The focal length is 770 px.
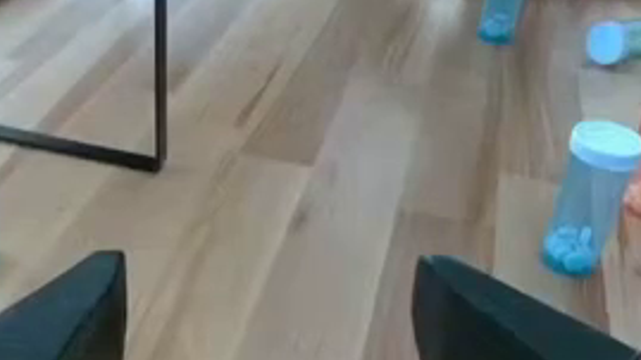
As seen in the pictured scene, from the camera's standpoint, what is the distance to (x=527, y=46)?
525 millimetres

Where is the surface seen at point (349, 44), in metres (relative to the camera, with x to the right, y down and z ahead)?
(0.017, -0.088, 0.504)

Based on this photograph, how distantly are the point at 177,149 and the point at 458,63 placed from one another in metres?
0.202

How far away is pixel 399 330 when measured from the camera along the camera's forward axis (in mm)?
293

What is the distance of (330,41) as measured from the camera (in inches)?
19.88

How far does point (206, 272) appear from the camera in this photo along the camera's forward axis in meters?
0.306

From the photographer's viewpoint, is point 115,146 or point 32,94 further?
point 32,94

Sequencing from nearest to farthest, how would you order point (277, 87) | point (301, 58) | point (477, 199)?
point (477, 199), point (277, 87), point (301, 58)

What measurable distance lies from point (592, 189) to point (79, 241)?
0.203 metres

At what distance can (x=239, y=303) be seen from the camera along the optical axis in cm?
29.3

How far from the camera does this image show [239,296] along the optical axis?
29.6 cm

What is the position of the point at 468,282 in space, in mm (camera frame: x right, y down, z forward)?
(18, 12, 98)

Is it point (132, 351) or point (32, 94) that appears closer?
point (132, 351)

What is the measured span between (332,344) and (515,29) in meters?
0.326

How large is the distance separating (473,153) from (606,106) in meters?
0.109

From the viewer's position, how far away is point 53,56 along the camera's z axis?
45.1 cm

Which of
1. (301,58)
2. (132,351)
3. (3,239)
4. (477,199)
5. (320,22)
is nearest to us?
(132,351)

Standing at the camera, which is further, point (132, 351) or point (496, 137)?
point (496, 137)

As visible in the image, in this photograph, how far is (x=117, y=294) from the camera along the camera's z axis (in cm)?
9.2

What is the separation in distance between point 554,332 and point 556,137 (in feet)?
1.181

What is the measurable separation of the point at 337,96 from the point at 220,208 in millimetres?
128

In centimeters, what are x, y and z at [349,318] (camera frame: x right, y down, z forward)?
(1.0, 5.1, 29.4)

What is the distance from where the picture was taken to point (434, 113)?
1.432ft
